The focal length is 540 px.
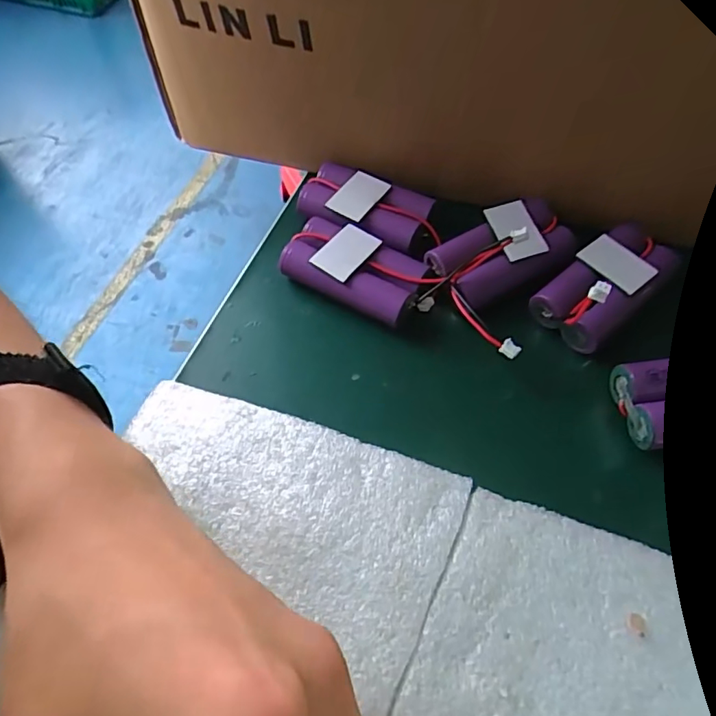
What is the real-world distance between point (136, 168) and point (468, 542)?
1.510 meters

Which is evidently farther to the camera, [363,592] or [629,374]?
[629,374]

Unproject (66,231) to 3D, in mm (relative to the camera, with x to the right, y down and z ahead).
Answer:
(-690, -300, 1283)

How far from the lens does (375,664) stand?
0.562 feet

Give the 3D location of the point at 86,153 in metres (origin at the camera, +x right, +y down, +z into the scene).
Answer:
(-0.713, -0.535, 1.420)

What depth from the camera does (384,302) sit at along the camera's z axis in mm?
244

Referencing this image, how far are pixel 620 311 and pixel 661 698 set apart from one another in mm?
146

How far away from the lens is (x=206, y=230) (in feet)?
4.200

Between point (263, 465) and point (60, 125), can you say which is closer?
point (263, 465)

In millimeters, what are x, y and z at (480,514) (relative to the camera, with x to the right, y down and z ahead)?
(45, 57, 197)

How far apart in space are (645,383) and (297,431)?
14.0 cm

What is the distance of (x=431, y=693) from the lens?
6.60 inches

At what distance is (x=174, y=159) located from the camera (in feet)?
5.109

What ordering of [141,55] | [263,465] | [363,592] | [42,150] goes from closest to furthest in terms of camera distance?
1. [363,592]
2. [263,465]
3. [42,150]
4. [141,55]

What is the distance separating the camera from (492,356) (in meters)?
0.243

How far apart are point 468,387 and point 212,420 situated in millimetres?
110

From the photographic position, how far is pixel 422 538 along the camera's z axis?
0.628ft

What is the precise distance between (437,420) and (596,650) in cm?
9.6

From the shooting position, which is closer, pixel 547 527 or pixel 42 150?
pixel 547 527

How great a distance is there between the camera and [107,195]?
4.367 ft

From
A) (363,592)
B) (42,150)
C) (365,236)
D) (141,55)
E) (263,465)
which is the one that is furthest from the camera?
(141,55)

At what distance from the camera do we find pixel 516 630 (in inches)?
6.93

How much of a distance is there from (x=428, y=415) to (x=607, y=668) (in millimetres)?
105
